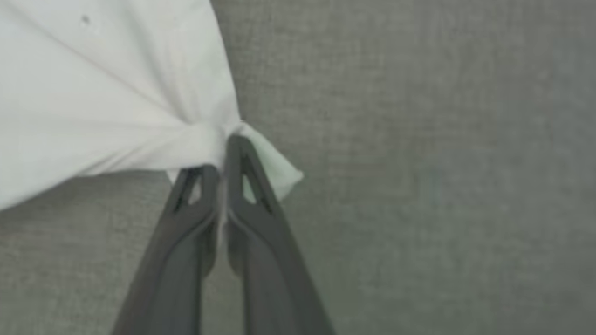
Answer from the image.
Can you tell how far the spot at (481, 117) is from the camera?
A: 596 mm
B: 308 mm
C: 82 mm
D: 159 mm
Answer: D
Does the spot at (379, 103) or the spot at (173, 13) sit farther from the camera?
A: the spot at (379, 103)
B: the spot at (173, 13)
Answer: A
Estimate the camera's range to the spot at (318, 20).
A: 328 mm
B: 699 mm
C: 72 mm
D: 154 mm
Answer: D
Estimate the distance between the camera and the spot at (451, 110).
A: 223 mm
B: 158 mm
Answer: B
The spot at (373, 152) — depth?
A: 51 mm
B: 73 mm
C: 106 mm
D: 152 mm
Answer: D
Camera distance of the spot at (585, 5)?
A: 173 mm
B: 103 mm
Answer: A
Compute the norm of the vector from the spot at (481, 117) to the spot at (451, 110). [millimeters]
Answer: 11 mm.
